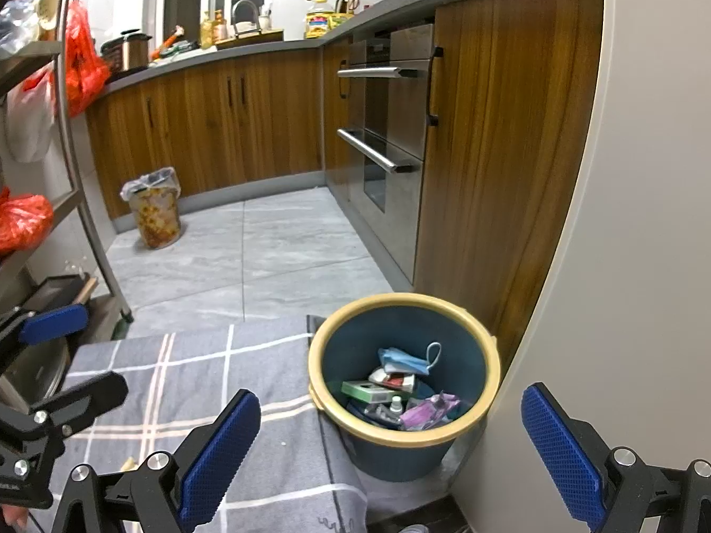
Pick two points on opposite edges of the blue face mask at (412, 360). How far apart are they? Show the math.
Physical span ~ 10.0 cm
Endpoints: (382, 365), (438, 357)
Span in the image = sqrt((438 - 382)**2 + (365 - 357)**2) = 57 px
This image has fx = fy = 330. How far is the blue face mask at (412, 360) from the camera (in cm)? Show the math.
Depth = focal length * physical span / span in the image = 330 * 10.0 / 57 = 57.9 cm
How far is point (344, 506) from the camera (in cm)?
29.9
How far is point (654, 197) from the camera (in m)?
0.132
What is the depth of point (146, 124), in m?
1.020
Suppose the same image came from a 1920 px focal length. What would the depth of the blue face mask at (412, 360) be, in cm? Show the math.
Depth = focal length * physical span / span in the image = 1920 * 10.0 / 57 = 336.8 cm
